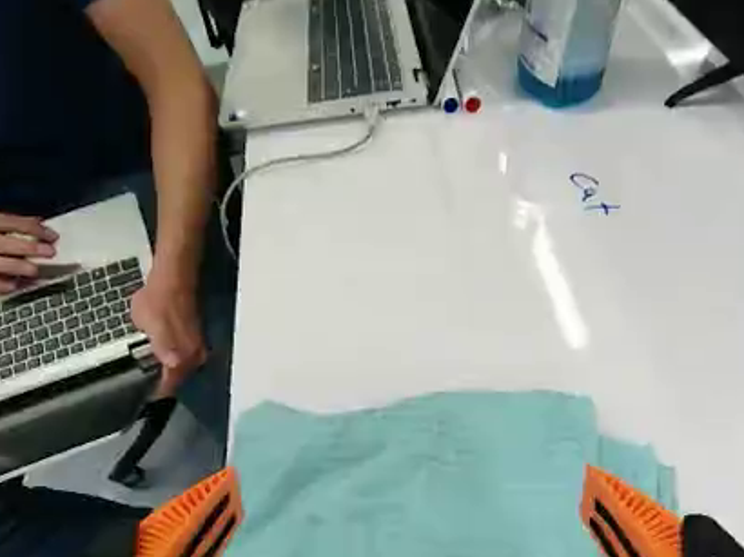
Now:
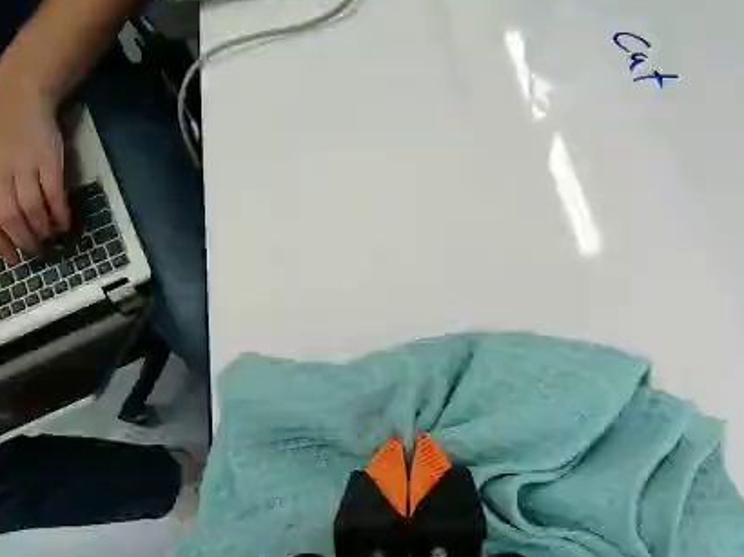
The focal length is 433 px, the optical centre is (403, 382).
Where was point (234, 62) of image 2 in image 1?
[273, 179]
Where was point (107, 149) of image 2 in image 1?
[151, 233]
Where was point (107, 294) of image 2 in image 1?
[131, 351]
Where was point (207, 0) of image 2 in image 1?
[253, 130]
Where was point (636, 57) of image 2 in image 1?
[587, 191]
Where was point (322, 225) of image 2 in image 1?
[335, 305]
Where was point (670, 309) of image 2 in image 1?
[614, 383]
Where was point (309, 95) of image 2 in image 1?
[331, 205]
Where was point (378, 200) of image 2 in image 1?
[382, 288]
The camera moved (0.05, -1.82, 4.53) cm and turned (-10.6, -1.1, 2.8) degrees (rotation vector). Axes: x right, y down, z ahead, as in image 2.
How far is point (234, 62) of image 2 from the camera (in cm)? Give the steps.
Same point in image 1: (273, 179)
Lens distortion: small
With the camera's turn undone = (273, 179) rotated by (10.6, 1.1, -2.8) degrees = (255, 80)
Parallax in x = 255 − 234 = 21 px
Pixels from centre = 255 − 403 = -148 px
Depth = (focal length × move right − pixels from centre × move ahead) / parallax = (433 × 0.05 − (-148) × 4.53) / 21 = (21.65 − (-670.44)) / 21 = 692.09 / 21 = 33.0 cm
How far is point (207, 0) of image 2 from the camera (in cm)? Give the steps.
Same point in image 1: (253, 130)
Lens distortion: too large to triangulate
Depth ≈ 35.4 cm
